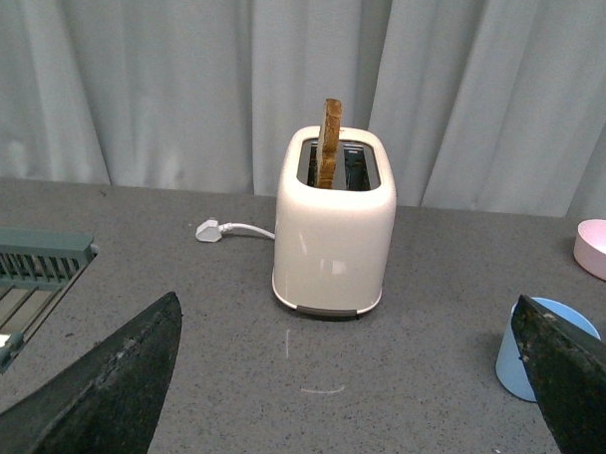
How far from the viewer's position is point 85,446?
6.4cm

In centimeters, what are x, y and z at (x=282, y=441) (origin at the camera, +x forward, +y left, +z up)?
(35.1, 1.8, -19.3)

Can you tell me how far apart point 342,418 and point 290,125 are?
18.09 inches

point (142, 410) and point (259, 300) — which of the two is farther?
point (259, 300)

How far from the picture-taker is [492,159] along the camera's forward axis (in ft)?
2.189

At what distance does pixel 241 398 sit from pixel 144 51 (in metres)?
0.539

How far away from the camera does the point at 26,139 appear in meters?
0.722

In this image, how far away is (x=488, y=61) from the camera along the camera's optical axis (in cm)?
57.1

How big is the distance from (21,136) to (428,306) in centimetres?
74.9

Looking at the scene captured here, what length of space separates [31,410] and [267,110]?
0.630 meters

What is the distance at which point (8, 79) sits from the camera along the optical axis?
26.11 inches

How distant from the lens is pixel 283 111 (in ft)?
2.138

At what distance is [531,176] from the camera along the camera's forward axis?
678 millimetres

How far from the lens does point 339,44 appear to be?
591 millimetres

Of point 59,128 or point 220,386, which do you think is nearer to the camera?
point 220,386

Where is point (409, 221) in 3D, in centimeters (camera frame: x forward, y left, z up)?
(68.7, -18.3, 0.9)

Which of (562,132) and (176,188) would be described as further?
(176,188)

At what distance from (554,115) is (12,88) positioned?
88.8cm

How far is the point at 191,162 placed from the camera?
72.3cm

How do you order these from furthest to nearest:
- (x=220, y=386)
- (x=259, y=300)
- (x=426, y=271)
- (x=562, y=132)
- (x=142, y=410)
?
(x=562, y=132) → (x=426, y=271) → (x=259, y=300) → (x=220, y=386) → (x=142, y=410)

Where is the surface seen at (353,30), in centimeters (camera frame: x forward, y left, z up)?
(58.1, -7.3, 28.6)

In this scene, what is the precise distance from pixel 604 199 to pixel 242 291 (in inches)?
26.04

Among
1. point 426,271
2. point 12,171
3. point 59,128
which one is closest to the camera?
point 426,271
